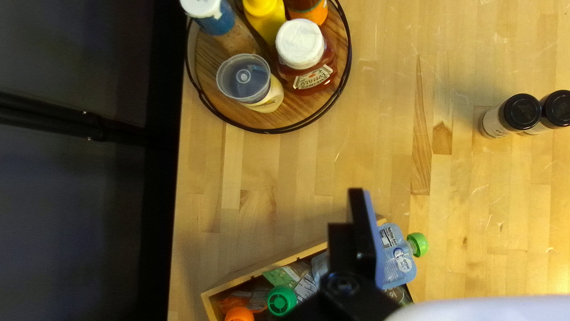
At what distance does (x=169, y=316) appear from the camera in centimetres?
66.2

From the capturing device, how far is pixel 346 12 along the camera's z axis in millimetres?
649

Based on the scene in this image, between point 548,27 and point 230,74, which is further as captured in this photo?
point 548,27

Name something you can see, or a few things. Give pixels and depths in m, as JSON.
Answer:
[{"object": "round rack", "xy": [305, 113], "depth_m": 0.628}]

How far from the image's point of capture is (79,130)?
0.690 m

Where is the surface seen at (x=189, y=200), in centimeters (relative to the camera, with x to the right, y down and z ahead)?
(-14.7, 6.2, 66.8)

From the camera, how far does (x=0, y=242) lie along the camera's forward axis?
555mm

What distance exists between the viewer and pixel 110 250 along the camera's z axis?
775 millimetres

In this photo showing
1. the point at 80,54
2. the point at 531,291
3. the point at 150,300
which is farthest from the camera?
the point at 150,300

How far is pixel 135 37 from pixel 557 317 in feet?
2.919

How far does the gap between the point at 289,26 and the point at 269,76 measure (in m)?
0.057

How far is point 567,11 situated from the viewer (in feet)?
1.969

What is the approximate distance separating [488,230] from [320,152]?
0.269m

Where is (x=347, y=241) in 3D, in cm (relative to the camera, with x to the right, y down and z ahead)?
(1.9, 2.4, 12.6)

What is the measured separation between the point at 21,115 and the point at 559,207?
74.3 centimetres

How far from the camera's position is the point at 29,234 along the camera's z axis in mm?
598

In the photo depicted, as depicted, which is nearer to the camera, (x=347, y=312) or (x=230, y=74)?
(x=347, y=312)

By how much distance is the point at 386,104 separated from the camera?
632 mm
